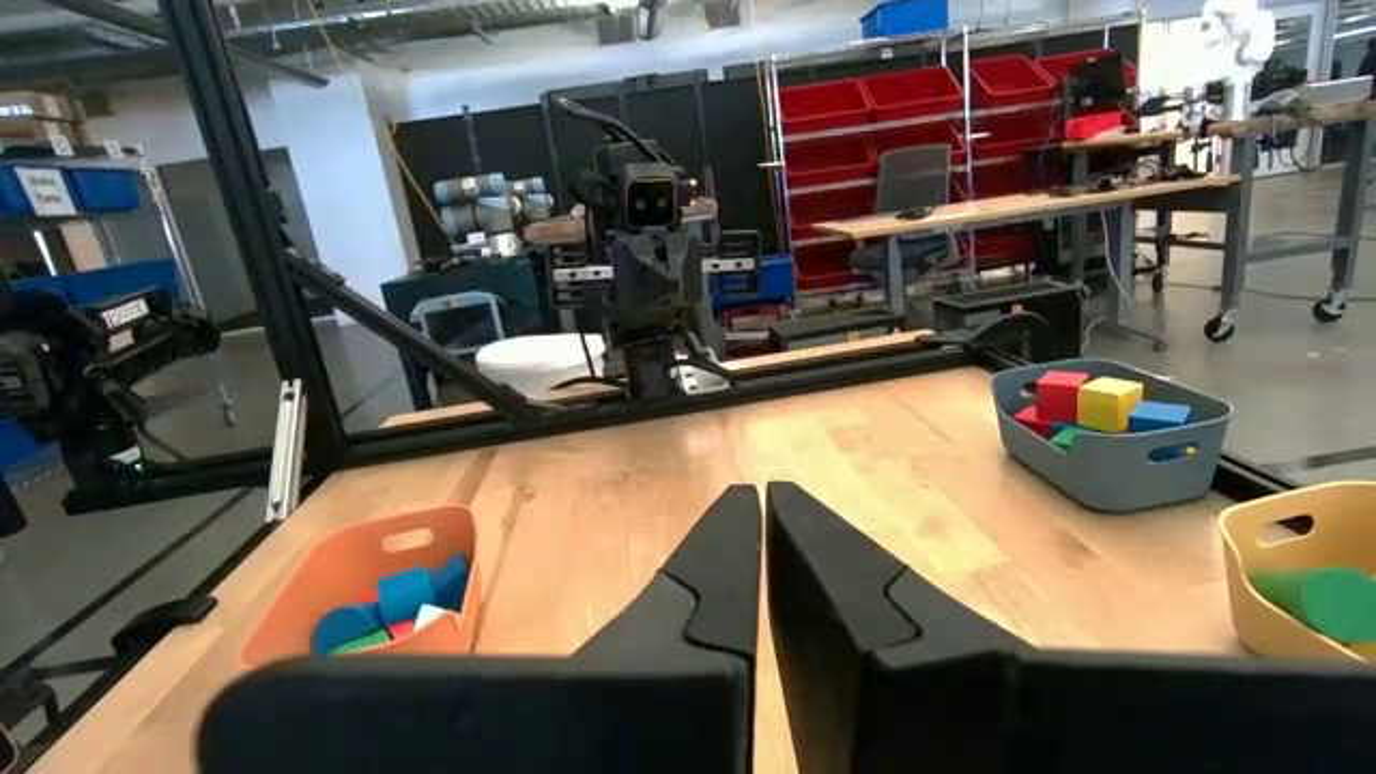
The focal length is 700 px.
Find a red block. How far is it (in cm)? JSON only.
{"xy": [1058, 385], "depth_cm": 51.4}
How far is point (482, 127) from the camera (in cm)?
359.4
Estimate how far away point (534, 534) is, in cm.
54.2
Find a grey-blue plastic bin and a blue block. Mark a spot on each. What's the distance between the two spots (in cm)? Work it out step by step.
Grey-blue plastic bin: at (1106, 474), depth ~ 44.0 cm
Blue block: at (403, 590), depth ~ 41.7 cm
Offset across the image ~ 44.0 cm
Depth offset = 44.0 - 41.7 = 2.3 cm
Distance = sqrt(offset across the image**2 + depth offset**2) = sqrt(44.0**2 + 2.3**2) = 44.1 cm
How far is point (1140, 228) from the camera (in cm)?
397.5
